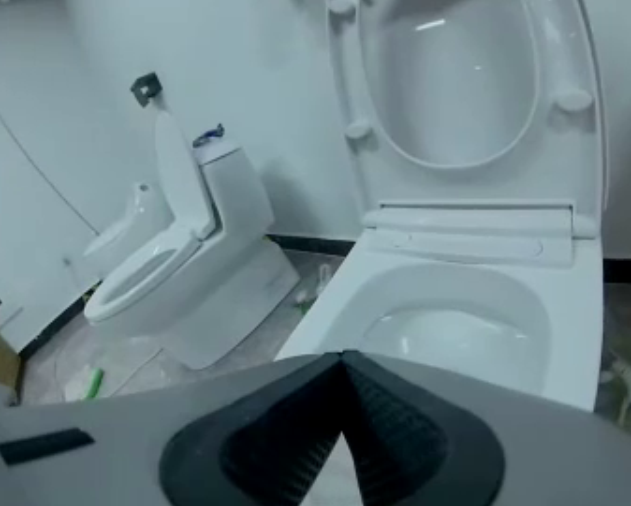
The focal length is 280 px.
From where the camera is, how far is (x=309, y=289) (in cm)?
115.5

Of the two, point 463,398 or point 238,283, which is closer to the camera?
point 463,398

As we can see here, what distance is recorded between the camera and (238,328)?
41.98 inches

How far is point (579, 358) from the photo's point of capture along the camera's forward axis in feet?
0.655

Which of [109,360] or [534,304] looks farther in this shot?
[109,360]

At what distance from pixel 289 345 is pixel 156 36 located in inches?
58.74

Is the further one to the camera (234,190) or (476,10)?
(234,190)

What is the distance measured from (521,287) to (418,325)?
0.671 feet

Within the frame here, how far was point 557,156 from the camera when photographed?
0.864 feet

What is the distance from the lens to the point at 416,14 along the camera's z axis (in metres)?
0.315

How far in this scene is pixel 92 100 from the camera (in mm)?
1784

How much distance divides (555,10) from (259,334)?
1170mm

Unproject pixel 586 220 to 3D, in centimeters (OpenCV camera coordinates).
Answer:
(34.8, -3.1, 26.8)

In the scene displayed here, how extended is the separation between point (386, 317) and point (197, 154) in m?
0.782

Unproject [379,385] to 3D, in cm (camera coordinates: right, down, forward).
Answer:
(2.0, 4.3, 8.6)

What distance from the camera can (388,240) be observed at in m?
0.453

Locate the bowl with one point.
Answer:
(461, 328)

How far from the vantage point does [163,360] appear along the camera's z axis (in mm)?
1171
